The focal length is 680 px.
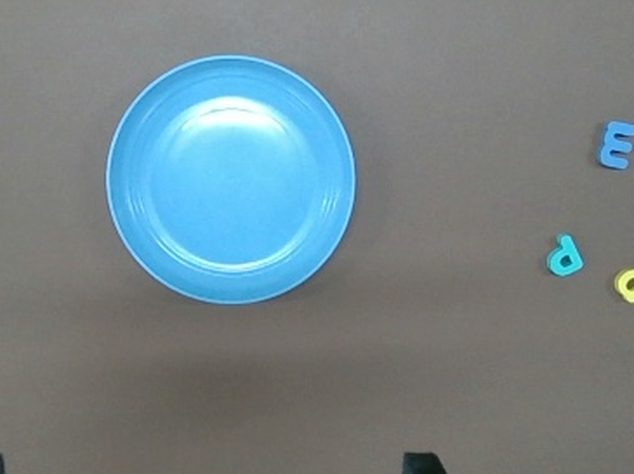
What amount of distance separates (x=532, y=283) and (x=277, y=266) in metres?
0.215

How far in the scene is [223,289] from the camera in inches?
21.39

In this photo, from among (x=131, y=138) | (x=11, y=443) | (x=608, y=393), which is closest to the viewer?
(x=131, y=138)

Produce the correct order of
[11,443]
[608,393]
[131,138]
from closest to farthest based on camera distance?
[131,138], [11,443], [608,393]

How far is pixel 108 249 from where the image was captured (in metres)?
0.547

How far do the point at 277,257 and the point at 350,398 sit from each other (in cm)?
13.8

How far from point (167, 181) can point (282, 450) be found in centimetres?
25.0

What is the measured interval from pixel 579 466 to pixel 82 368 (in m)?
0.435

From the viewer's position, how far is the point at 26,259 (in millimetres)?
542

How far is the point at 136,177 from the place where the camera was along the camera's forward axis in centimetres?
53.1

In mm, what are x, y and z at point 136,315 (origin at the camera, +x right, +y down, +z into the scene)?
(-152, 66, 556)

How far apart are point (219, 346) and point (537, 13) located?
0.377m

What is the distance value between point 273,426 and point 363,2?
0.360m

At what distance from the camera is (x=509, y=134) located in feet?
1.858

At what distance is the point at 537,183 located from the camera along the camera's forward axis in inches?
22.60

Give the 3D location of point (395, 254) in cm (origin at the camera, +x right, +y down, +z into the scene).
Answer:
(6.3, 1.4, 57.1)

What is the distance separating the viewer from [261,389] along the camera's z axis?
575mm

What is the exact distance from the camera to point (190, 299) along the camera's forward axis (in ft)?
1.833

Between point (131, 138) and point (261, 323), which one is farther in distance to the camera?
point (261, 323)

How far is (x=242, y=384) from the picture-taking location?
573 millimetres

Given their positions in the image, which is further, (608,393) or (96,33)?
(608,393)

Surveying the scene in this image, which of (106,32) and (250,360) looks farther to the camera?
(250,360)

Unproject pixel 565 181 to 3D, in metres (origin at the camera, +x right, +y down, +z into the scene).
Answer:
(0.203, -0.046, 0.576)
